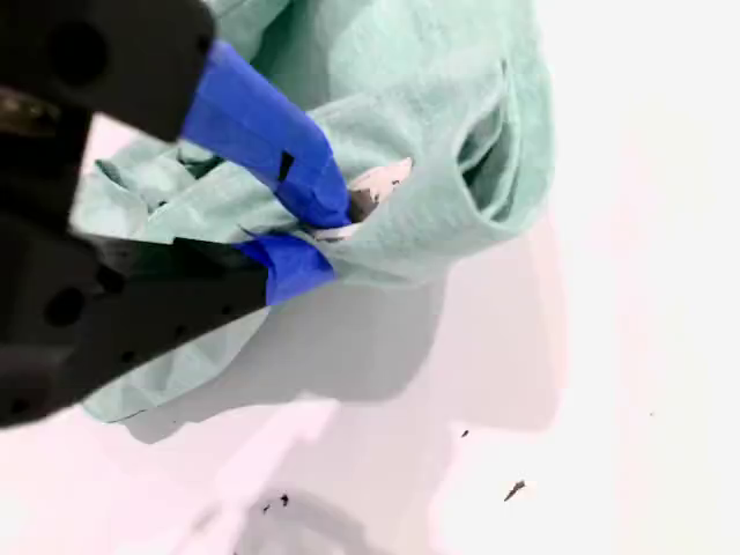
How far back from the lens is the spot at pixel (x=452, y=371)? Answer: It's 0.139 m away.
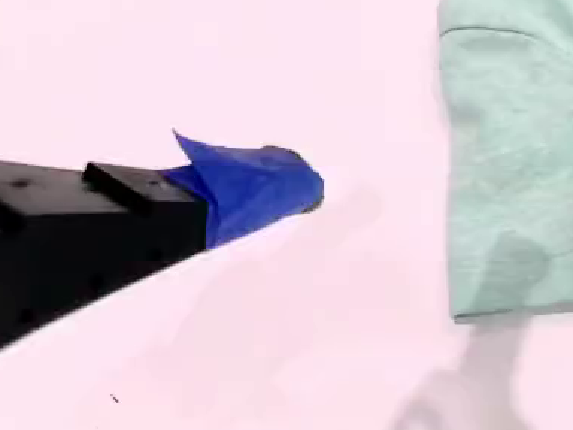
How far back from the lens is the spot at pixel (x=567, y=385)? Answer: It's 0.143 m away.
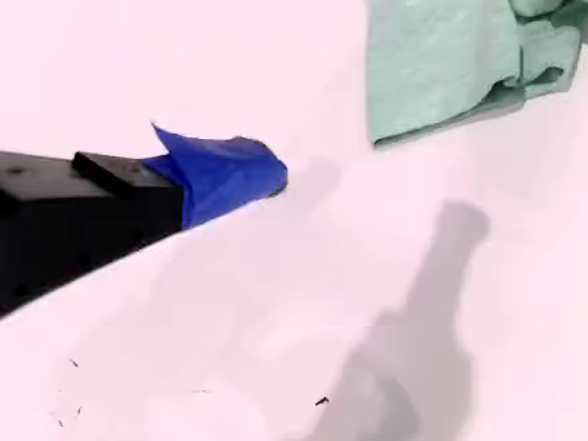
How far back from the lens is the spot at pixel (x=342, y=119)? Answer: It's 0.192 m away.
